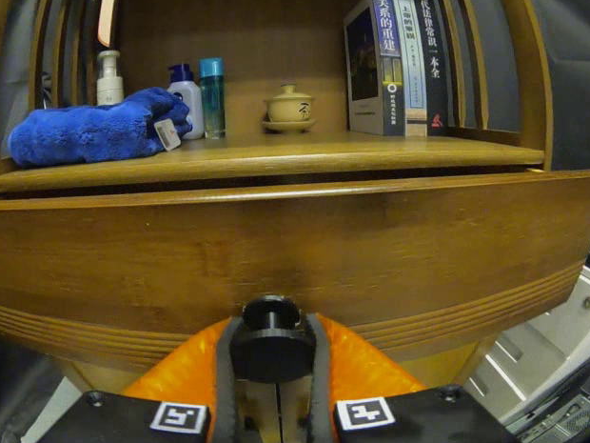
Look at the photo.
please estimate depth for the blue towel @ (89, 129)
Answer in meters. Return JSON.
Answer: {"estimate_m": 0.215}
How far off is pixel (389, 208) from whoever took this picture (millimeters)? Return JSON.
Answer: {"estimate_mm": 155}
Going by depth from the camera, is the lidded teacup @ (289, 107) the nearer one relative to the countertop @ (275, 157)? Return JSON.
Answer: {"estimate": false}
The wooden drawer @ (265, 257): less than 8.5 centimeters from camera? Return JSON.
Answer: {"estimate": false}
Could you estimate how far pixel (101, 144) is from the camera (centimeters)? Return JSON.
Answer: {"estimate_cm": 22.4}
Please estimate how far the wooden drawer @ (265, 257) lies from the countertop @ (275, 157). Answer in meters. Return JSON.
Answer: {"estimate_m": 0.089}
